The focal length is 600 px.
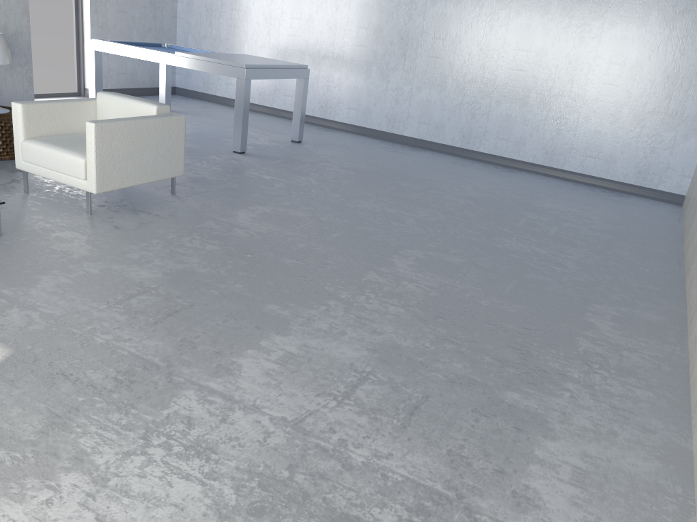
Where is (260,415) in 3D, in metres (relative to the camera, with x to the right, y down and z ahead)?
(-0.31, 0.55, 2.16)

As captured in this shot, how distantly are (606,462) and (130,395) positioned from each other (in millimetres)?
1726

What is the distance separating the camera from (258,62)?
6.06 metres

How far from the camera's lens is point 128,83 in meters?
8.33

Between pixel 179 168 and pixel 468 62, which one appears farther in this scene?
pixel 468 62

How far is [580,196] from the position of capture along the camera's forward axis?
6242 millimetres

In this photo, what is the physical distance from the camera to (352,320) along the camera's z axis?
2945 millimetres

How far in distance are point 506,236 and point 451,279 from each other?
1.16 meters

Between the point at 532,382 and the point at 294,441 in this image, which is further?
the point at 532,382

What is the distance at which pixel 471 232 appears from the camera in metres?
4.55

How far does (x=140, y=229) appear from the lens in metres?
3.71

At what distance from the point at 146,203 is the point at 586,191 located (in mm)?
4598

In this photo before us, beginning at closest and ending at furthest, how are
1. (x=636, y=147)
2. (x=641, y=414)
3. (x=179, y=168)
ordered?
(x=641, y=414), (x=179, y=168), (x=636, y=147)

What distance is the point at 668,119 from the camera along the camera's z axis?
6.29 metres

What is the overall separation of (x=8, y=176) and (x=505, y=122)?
5.16m

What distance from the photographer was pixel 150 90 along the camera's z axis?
28.6 ft

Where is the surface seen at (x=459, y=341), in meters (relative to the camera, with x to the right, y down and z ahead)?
(0.53, 0.39, 2.89)

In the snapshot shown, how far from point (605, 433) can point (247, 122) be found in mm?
4589

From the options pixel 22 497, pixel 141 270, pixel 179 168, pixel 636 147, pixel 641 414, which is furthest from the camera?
pixel 636 147

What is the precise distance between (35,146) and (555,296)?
11.1ft

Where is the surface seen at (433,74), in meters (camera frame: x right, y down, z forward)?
(1.02, -2.26, 7.29)

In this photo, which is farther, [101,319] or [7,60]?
[7,60]

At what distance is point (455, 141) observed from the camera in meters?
7.39
